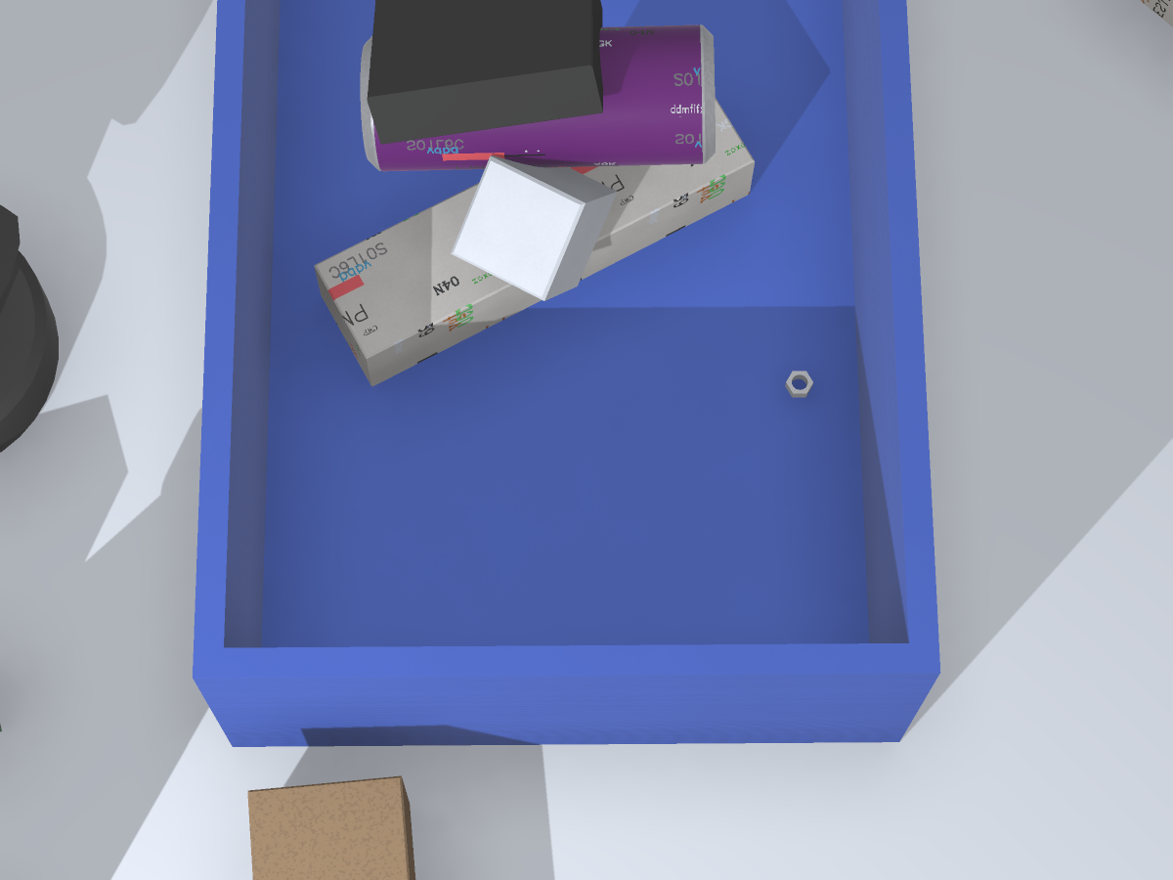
How much is the distance from the nut at pixel column 799, row 376 to the box at pixel column 482, row 65 in cm? Just the number.
19.3
Where along the depth axis is pixel column 525, row 340, counting from the camera in cm? Just the number.
110.0
Has the block at pixel column 534, row 225 got more than 40 cm of space between it and the camera? (yes/no)
yes
How far away from the viewer does the box at pixel column 482, row 65 sit in cm? Just the number.
100.0
Would pixel column 1129, row 114 be more than 200 cm from the camera in this shot? (yes/no)
no
